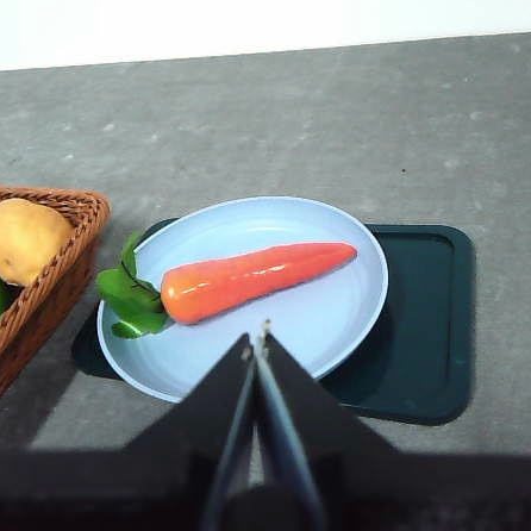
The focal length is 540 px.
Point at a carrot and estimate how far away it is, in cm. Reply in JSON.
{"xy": [200, 289], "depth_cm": 35.6}
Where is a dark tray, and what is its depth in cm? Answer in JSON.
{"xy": [408, 370], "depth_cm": 32.2}
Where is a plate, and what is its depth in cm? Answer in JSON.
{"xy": [322, 317], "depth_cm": 35.9}
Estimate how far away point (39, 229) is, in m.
0.41
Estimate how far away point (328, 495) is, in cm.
6.5
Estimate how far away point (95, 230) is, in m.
0.41
